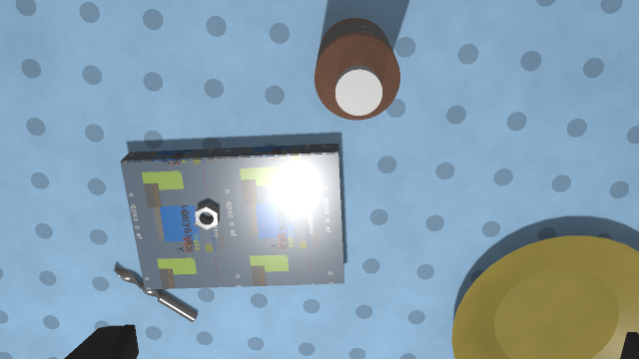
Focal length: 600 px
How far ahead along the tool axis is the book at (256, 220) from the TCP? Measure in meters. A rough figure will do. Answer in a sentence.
Moving straight along its axis, the tool tip reaches the level of the book at (256, 220) after 0.38 m.

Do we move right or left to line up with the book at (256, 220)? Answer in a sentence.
Measured against the claw, the book at (256, 220) lies left.

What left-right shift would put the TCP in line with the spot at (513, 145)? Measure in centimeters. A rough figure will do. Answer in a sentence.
Taken left-right from the claw, the spot at (513, 145) is located 15 cm to the right.

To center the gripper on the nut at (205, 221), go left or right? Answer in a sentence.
The side of the gripper that the nut at (205, 221) is on is the left.

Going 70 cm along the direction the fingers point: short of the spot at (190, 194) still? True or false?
False.

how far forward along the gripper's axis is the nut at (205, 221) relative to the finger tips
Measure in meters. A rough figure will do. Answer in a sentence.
Along where the gripper points, the separation between its tips and the nut at (205, 221) is 0.38 m.

